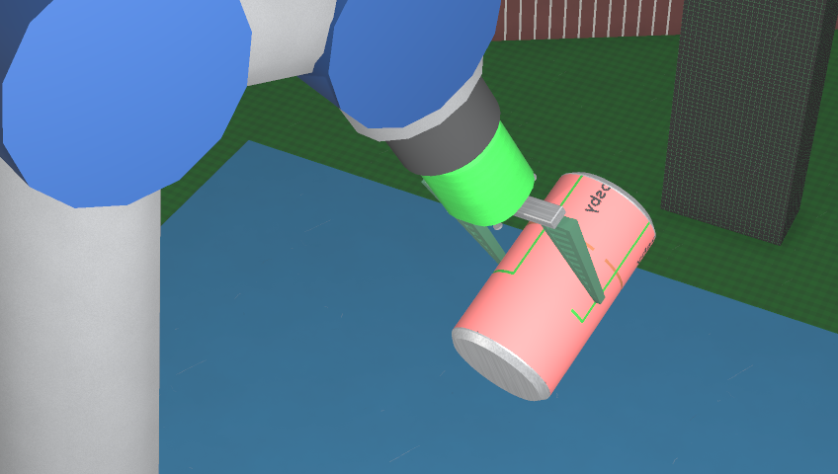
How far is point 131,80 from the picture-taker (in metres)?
0.501

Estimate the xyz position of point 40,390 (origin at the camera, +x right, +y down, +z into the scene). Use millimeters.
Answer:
(-152, 62, 588)

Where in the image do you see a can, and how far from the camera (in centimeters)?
[545,292], 80.7 centimeters

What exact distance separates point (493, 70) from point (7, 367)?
2480 millimetres

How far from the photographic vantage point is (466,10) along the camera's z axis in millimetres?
656

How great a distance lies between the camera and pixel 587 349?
4.315ft

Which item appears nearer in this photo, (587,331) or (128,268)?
(128,268)

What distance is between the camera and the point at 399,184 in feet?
8.998

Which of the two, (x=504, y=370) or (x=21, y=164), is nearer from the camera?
(x=21, y=164)

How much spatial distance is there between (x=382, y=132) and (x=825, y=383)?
0.710m

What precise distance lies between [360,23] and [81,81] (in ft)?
0.527

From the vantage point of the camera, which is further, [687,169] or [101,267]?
[687,169]

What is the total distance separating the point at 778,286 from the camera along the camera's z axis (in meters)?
2.511

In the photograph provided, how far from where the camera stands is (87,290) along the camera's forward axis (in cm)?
56.2

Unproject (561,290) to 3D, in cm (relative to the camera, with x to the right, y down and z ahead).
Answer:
(7.9, 3.0, 80.9)

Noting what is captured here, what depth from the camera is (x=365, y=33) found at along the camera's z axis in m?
0.622

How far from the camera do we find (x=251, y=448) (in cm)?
123.5

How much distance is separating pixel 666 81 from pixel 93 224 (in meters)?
2.526
